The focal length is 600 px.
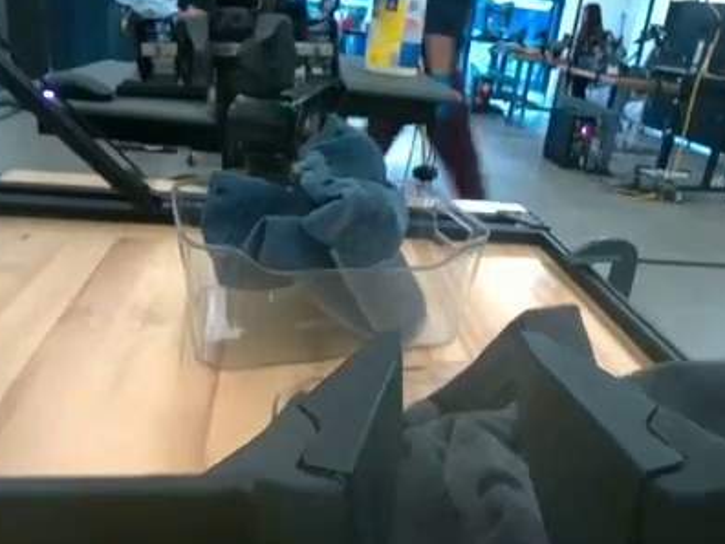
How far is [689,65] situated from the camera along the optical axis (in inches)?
176.81

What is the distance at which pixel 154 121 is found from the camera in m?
1.04

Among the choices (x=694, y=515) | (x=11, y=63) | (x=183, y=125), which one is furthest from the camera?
(x=183, y=125)

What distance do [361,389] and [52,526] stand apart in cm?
4.6

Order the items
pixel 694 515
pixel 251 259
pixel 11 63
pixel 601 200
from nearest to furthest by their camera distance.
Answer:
pixel 694 515 → pixel 251 259 → pixel 11 63 → pixel 601 200

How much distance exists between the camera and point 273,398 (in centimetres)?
44.6

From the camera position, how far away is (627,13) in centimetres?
509.4

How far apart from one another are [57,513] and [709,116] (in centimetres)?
555.4

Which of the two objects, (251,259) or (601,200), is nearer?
(251,259)

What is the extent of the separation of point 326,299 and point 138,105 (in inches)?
29.88

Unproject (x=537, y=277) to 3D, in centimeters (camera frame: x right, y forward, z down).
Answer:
(21.1, 69.8, 0.7)

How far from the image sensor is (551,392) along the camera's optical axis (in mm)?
85

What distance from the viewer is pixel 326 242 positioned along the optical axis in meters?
0.44

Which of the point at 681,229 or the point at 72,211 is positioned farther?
the point at 681,229

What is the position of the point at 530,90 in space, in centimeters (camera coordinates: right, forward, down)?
(161.8, 552.5, -174.3)

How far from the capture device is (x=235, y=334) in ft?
1.50

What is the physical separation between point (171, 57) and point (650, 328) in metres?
0.53

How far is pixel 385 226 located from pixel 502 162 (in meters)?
4.75

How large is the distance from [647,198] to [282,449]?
5068 mm

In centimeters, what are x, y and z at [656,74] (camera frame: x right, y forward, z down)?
(237.7, 454.0, -159.7)

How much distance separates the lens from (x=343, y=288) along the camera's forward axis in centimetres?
46.6

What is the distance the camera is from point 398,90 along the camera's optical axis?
1072 mm
